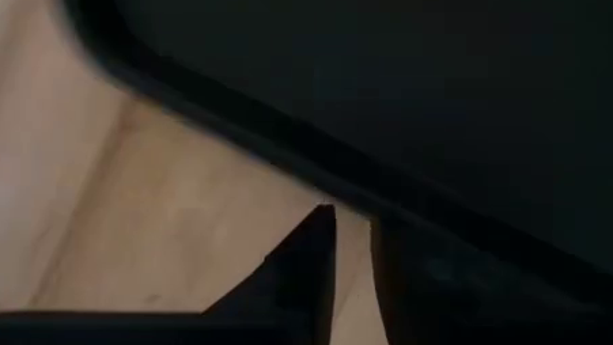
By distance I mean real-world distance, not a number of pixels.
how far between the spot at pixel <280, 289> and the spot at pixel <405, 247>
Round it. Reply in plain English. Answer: Just about 0.03 m.
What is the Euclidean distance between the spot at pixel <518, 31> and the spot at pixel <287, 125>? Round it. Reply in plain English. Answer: My estimate is 0.10 m.
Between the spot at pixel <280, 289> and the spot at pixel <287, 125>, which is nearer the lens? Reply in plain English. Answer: I'd say the spot at pixel <280, 289>.
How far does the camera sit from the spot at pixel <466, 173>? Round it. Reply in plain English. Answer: About 0.18 m from the camera.
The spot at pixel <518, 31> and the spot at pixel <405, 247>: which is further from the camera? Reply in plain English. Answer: That's the spot at pixel <518, 31>.
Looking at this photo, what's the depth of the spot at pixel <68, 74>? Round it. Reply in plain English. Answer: Roughly 0.22 m.
